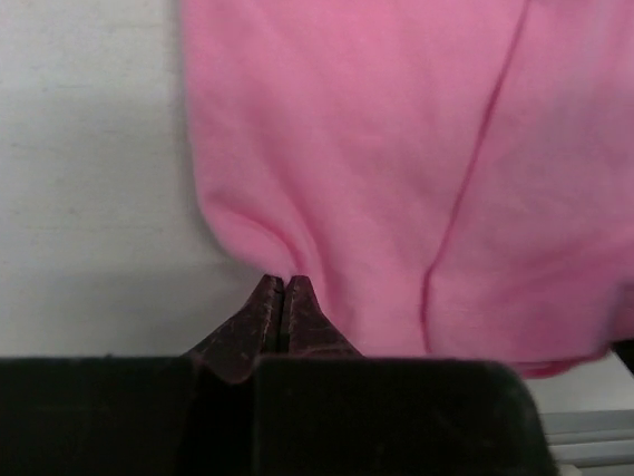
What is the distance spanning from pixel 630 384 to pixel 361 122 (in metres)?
0.183

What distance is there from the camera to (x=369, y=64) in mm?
140

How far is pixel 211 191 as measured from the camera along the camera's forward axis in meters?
0.137

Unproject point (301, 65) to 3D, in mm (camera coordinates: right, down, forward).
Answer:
(-5, -53, 135)

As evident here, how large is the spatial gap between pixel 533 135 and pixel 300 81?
85 mm

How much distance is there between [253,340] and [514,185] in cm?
11.9

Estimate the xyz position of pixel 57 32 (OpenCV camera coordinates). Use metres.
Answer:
(-0.077, -0.061, 0.126)

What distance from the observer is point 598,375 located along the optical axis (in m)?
0.204

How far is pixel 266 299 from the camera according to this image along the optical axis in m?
0.118

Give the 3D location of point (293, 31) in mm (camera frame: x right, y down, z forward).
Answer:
(-7, -62, 131)

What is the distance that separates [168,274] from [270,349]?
82 mm

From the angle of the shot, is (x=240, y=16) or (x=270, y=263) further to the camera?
(x=270, y=263)

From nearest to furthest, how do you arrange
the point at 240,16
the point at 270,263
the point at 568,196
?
1. the point at 240,16
2. the point at 270,263
3. the point at 568,196

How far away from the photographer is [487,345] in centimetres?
17.9

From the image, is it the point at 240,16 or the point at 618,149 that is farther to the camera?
the point at 618,149

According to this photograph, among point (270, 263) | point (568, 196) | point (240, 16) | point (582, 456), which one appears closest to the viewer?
point (240, 16)

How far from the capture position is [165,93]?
0.136 meters

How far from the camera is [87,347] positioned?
0.515 feet

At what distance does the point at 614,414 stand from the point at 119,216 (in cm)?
24.1

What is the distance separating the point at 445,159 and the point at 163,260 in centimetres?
10.6

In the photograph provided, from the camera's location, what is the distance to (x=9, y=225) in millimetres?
140

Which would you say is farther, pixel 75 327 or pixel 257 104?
pixel 75 327

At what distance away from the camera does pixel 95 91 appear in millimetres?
133
